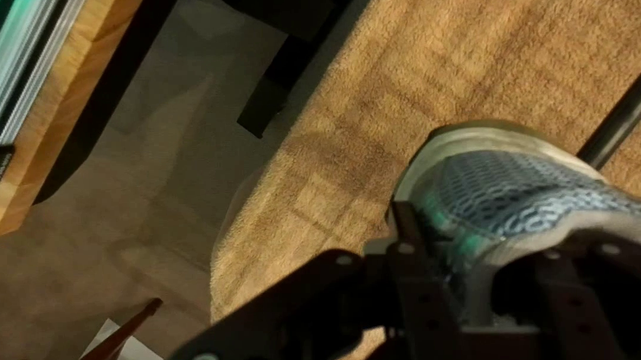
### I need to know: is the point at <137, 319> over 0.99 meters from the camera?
yep

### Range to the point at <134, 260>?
By my estimate, the point at <134, 260> is 1.56 meters from the camera.

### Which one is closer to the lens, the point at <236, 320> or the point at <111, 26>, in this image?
Between the point at <236, 320> and the point at <111, 26>, the one closer to the camera is the point at <236, 320>.

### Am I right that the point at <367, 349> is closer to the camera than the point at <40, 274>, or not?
yep

